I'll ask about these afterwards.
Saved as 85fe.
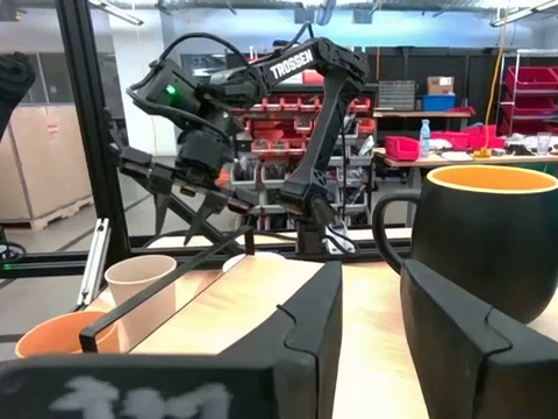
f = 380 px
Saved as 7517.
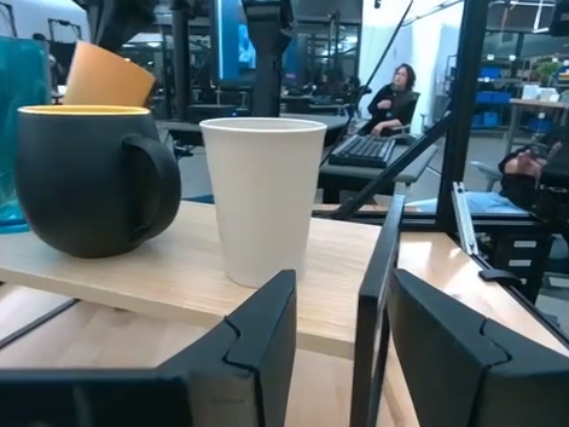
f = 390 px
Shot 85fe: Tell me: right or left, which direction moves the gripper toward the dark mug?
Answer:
right
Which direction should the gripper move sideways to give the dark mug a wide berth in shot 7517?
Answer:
right
